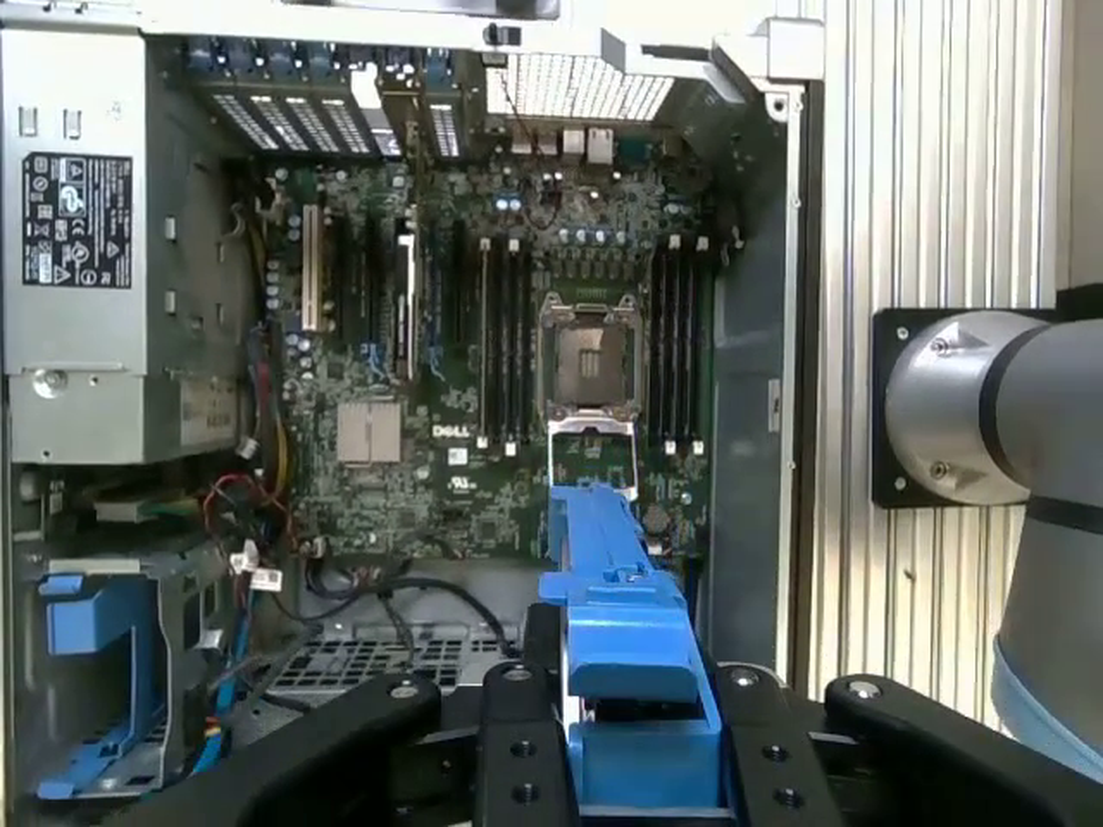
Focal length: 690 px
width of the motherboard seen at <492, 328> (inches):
12.1
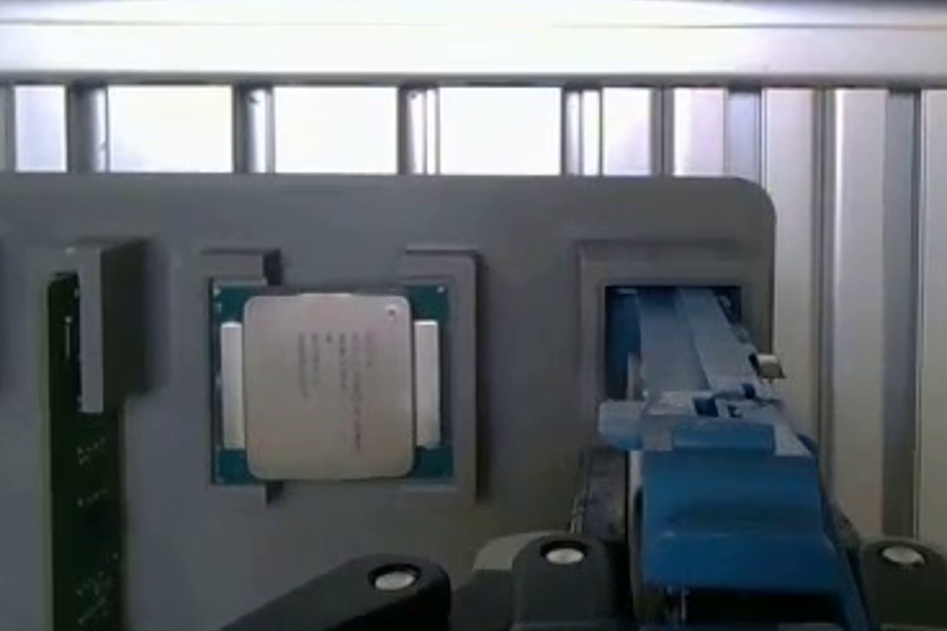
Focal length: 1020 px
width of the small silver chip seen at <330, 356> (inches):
1.5
